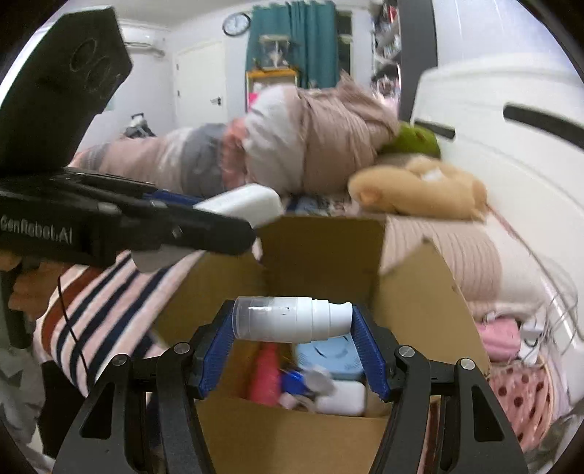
Operator: What's the z-distance of the white case at (341, 399) from the camera? Reply in plain English.
Robot: About 19.1cm.
Operator: Checking: how far is the pink bottle at (265, 376) from my camera right now? Reply in plain English.
Robot: The depth is 21.3cm.
Operator: Of the white pump bottle at (292, 319) and the spot at (227, 92), which is a longer way from the camera? Reply in plain English.
Robot: The spot at (227, 92) is the farther one.
Operator: Of the light blue case at (329, 356) and the power bank at (245, 206), which lies nearer to the camera? Reply in plain English.
Robot: It's the power bank.
Operator: Can you tell how far the spot at (376, 77) is from the camera? Reply in plain English.
Robot: 178.9cm, roughly.
Operator: What's the distance from my viewpoint to the spot at (220, 67)? Reply in plain English.
Robot: That's 227.5cm.
Operator: camera to the spot at (177, 309) distance pls
Reply in plain English.
Robot: Maybe 13.0cm.
